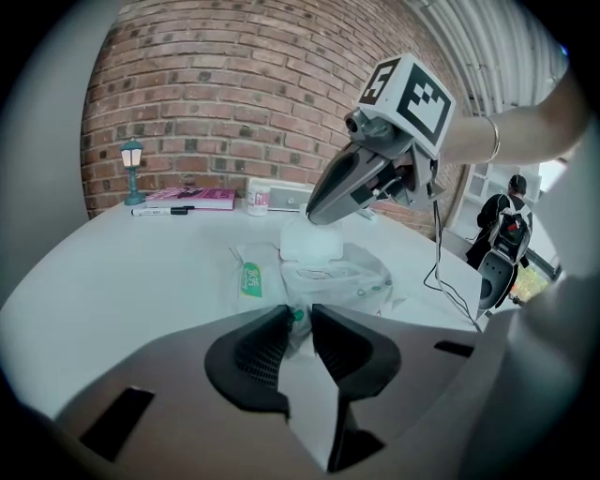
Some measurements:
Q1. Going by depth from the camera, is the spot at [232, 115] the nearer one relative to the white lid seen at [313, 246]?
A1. No

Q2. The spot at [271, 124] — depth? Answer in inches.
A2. 15.6 inches

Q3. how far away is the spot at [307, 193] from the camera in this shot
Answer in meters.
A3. 0.418 meters

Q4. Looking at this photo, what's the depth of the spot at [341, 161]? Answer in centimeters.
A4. 16.2 centimeters

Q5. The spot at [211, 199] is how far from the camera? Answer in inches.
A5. 12.4 inches

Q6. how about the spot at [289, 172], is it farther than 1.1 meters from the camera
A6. No

